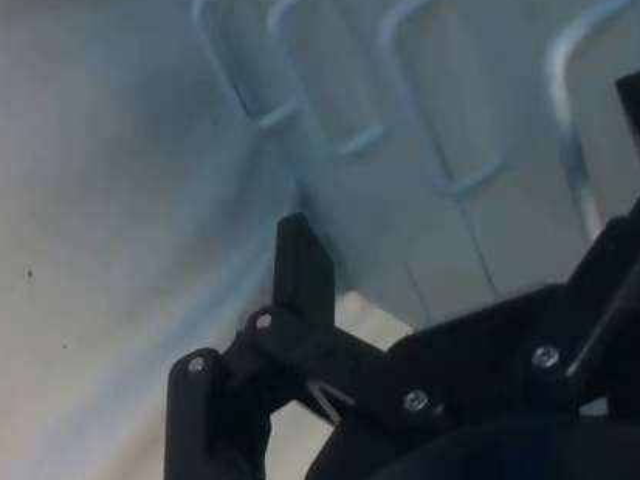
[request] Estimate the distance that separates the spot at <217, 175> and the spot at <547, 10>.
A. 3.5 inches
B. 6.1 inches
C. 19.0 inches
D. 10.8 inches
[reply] D.
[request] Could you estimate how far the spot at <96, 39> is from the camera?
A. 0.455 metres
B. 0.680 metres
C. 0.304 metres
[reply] A.
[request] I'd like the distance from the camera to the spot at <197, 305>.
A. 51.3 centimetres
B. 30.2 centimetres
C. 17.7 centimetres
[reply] A.
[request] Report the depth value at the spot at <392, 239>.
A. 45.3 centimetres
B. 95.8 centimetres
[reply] A.
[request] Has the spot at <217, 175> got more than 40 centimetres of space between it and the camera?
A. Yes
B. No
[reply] A.
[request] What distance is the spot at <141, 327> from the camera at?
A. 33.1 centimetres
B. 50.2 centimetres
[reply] B.
